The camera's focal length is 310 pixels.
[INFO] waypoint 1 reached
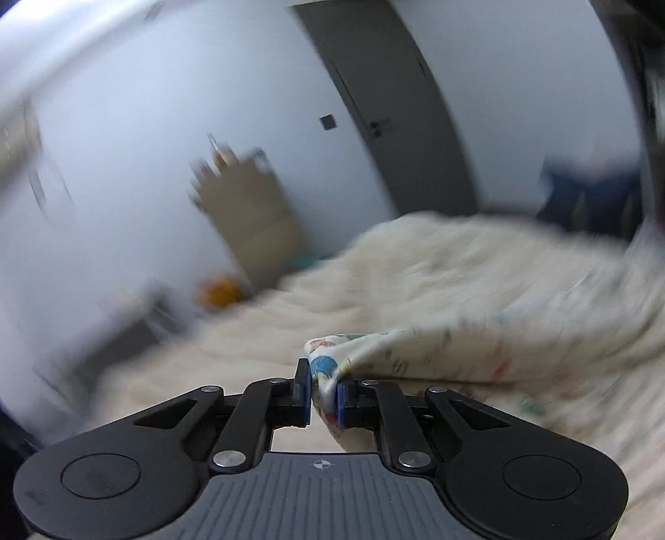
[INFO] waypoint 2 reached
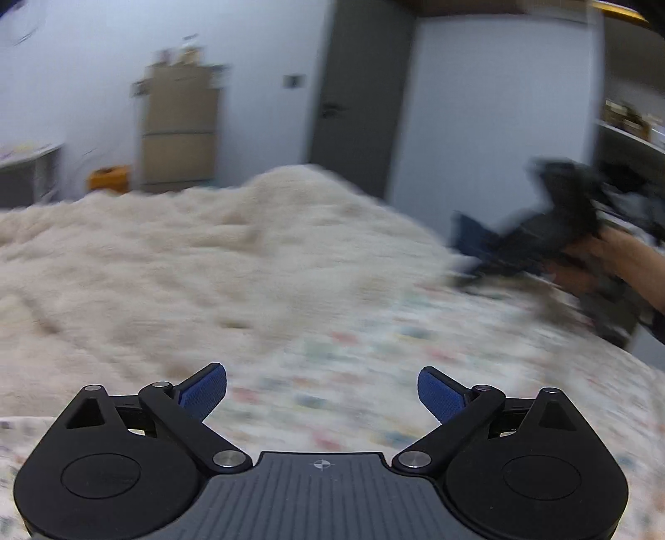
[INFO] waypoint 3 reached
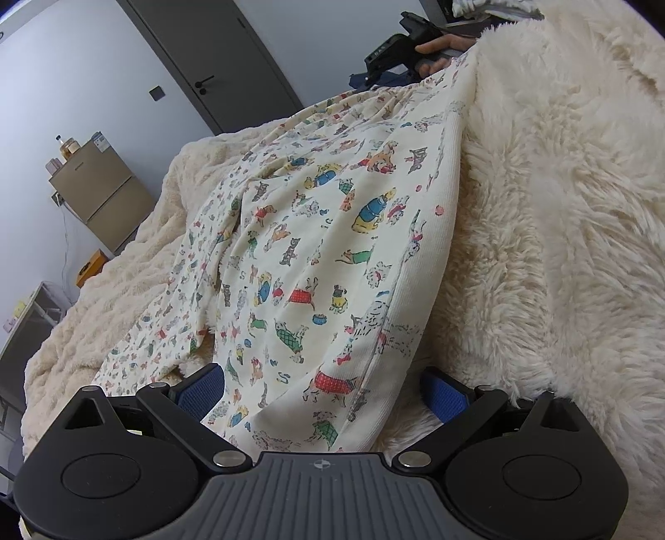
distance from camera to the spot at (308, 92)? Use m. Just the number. 2.33
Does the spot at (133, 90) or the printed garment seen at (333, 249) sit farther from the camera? spot at (133, 90)
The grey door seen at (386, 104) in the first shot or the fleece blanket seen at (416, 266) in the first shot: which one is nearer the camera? fleece blanket
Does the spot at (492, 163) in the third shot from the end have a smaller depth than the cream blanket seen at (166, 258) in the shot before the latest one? No.
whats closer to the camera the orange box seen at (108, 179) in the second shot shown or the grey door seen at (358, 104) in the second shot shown orange box
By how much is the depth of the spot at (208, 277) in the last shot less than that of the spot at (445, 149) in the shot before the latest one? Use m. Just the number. 1.82
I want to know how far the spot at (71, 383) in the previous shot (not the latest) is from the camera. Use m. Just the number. 0.22
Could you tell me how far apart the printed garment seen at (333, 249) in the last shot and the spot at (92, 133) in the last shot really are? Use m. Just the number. 2.27
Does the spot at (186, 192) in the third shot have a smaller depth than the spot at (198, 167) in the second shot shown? Yes.
